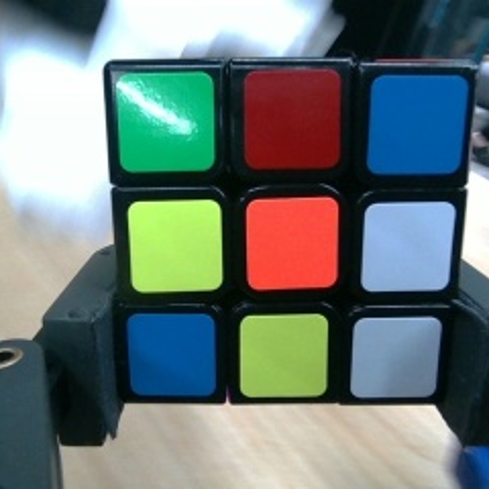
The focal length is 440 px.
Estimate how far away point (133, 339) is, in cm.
7.6
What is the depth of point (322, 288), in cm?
7.5
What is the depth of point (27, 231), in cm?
24.3
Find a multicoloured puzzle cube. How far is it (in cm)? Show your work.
Location: (290, 159)
Opposite edges: (115, 231), (461, 231)
Size in the image = 461 − 115 = 346 px
Physical size ≈ 5.7 cm
Depth = focal length × physical size / size in the image = 440 × 5.7 / 346 = 7.2 cm
